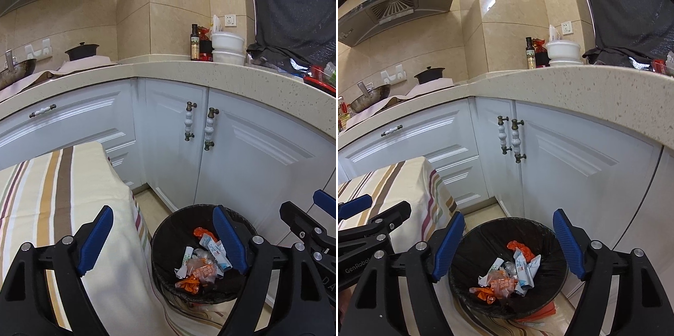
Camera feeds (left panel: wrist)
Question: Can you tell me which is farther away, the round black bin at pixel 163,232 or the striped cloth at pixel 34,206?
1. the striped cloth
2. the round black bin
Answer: 2

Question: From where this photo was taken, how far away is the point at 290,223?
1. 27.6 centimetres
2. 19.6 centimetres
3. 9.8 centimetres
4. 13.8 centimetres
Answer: 3

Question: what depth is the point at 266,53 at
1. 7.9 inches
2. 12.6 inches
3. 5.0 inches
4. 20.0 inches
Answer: 4

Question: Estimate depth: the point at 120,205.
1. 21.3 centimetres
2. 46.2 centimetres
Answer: 1

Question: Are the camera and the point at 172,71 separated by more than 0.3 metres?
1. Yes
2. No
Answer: 1

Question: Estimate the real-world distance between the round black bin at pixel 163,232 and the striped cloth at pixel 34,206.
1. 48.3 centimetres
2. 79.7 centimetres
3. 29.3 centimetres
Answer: 3

